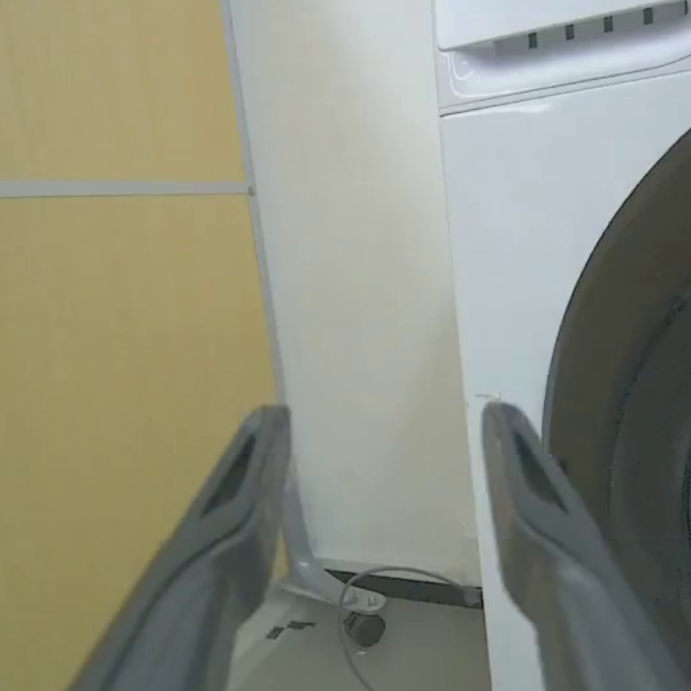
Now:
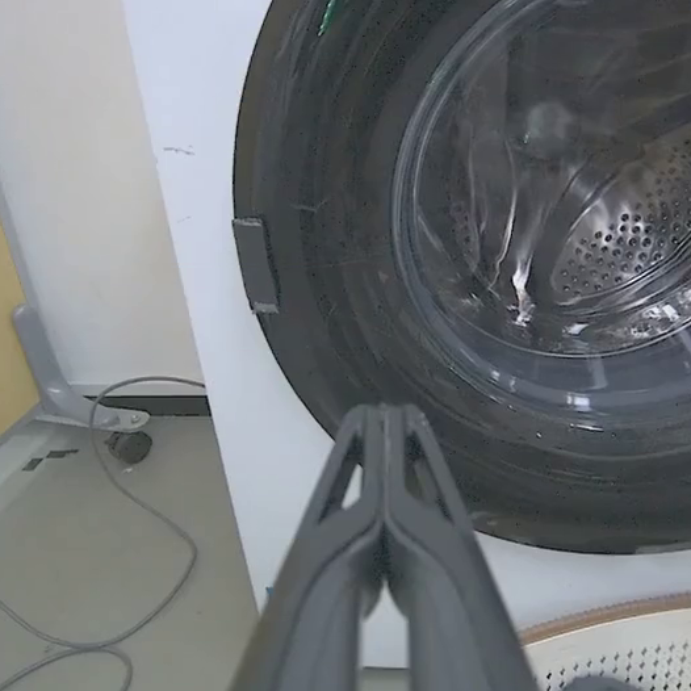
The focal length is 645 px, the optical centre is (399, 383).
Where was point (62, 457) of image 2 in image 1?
[300, 629]
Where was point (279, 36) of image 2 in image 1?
[599, 309]
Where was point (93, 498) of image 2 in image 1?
[328, 679]
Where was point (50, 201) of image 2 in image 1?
[321, 395]
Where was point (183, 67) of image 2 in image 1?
[499, 328]
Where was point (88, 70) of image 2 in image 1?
[366, 289]
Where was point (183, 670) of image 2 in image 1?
out of view
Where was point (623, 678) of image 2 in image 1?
out of view
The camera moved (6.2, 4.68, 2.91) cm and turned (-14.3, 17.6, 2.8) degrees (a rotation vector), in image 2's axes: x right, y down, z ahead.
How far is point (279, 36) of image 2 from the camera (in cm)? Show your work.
Match in image 1: (599, 309)
Lens distortion: small
With the camera's turn undone = (599, 309) rotated by (14.3, -17.6, -2.8) degrees = (392, 139)
Shift in x = 392 − 279 = 113 px
Pixels from centre = 392 − 399 = -7 px
Depth = (focal length × move right − pixels from centre × move ahead) / shift = (645 × 6.2 − (-7) × 2.91) / 113 = (3999 − (-20.37)) / 113 = 4019.37 / 113 = 35.6 cm
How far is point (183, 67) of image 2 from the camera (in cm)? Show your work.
Match in image 1: (499, 328)
Lens distortion: small
With the camera's turn undone = (499, 328) rotated by (14.3, -17.6, -2.8) degrees = (291, 157)
Shift in x = 291 − 183 = 108 px
Pixels from centre = 291 − 399 = -108 px
Depth = (focal length × move right − pixels from centre × move ahead) / shift = (645 × 6.2 − (-108) × 2.91) / 108 = (3999 − (-314.28)) / 108 = 4313.28 / 108 = 39.9 cm
